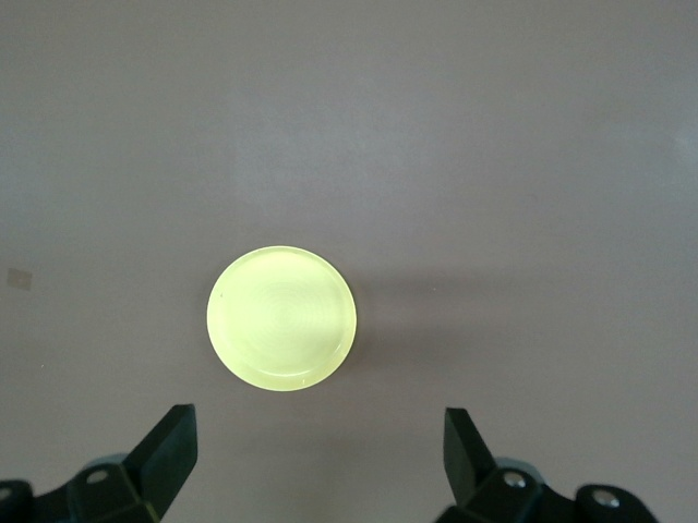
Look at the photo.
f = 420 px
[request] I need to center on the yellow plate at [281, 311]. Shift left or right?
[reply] Left
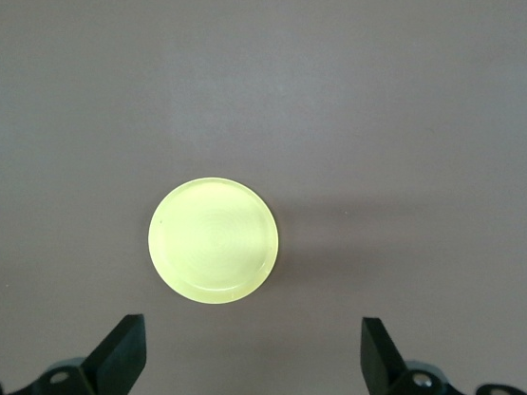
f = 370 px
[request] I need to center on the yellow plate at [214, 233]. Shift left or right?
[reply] Left
